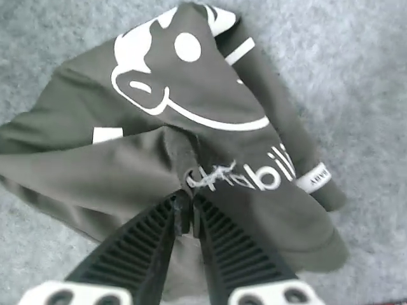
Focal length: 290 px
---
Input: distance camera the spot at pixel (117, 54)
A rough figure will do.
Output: Roughly 0.14 m
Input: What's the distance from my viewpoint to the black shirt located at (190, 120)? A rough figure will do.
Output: Roughly 0.14 m
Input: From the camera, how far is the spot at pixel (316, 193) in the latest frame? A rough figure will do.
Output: Roughly 0.16 m
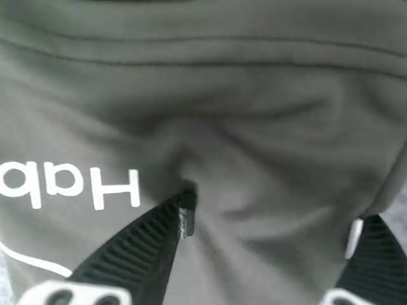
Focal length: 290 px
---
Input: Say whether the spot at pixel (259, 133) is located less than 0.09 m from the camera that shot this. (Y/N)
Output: N
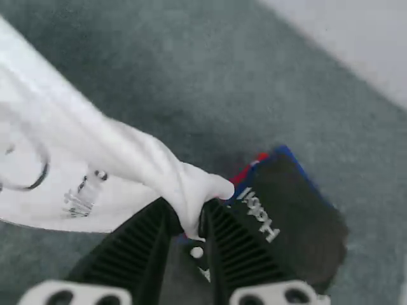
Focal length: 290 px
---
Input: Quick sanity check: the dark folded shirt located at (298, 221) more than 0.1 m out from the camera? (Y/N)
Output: Y
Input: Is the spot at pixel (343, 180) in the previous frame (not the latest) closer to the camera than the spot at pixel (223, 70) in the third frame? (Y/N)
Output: Y
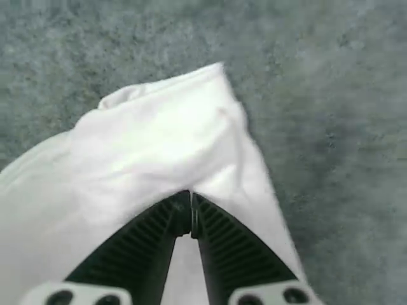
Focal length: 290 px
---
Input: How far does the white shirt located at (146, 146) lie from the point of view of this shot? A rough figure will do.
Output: Roughly 0.11 m
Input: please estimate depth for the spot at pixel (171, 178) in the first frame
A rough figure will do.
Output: Roughly 0.15 m
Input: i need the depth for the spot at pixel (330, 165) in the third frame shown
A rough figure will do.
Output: Roughly 0.45 m
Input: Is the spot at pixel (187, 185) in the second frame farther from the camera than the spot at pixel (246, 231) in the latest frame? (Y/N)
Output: Y
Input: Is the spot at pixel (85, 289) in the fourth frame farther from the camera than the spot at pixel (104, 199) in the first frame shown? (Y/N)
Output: N
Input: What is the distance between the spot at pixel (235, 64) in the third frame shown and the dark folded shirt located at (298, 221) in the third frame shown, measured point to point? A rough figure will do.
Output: Roughly 0.23 m
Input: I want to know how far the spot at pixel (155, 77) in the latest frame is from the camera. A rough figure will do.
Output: Roughly 0.13 m
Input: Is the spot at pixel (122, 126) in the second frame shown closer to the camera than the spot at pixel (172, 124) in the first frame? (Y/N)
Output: Y
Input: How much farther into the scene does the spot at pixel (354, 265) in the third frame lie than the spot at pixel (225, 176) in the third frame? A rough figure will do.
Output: Roughly 0.07 m
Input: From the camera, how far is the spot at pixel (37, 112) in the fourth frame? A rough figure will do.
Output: Roughly 0.12 m
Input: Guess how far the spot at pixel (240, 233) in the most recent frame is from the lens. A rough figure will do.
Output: Roughly 0.10 m
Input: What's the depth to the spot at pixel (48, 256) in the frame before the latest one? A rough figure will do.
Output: Roughly 0.27 m
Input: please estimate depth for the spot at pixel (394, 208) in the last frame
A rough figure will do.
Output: Roughly 0.16 m
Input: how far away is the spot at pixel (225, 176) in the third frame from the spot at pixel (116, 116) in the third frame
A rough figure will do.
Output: Roughly 0.15 m
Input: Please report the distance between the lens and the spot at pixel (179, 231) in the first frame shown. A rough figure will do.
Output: Roughly 0.12 m
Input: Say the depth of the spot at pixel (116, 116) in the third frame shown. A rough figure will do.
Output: Roughly 0.32 m
